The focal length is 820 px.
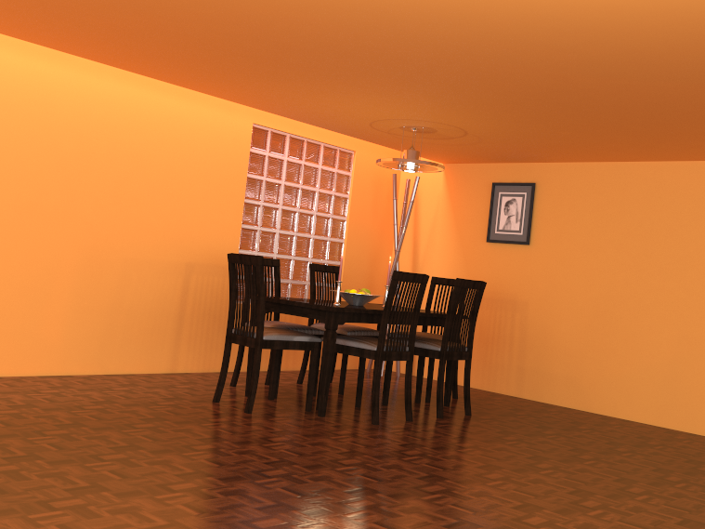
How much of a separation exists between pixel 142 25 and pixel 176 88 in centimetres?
169

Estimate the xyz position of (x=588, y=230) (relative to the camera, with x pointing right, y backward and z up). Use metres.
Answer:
(1.64, -5.76, 0.24)

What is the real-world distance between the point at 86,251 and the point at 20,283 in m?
0.43

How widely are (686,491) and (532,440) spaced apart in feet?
3.05

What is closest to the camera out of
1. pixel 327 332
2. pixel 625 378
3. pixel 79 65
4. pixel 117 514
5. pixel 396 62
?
pixel 117 514

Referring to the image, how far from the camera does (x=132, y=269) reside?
5.00m

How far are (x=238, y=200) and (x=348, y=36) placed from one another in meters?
2.44

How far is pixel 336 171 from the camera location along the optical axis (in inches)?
249

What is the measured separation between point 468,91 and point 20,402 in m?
2.60

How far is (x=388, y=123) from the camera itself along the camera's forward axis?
511 centimetres

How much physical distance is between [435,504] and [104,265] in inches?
109

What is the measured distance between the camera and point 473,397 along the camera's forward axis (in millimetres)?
5739

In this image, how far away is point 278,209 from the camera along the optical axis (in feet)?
19.3

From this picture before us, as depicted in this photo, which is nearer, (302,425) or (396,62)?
(396,62)

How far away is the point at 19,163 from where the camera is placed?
14.5 ft

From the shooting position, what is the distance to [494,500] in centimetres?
302

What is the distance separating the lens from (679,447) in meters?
4.62

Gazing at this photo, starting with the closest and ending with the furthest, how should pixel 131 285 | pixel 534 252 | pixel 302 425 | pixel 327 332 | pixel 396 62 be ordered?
pixel 396 62 → pixel 302 425 → pixel 327 332 → pixel 131 285 → pixel 534 252

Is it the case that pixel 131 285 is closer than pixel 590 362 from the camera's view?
Yes

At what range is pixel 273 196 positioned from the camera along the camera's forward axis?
19.2 ft

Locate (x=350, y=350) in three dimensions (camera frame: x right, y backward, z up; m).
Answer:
(-0.01, -4.41, -0.46)

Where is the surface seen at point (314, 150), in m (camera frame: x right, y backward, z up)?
(-0.28, -6.13, 0.85)

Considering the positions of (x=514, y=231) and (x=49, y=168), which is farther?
(x=514, y=231)
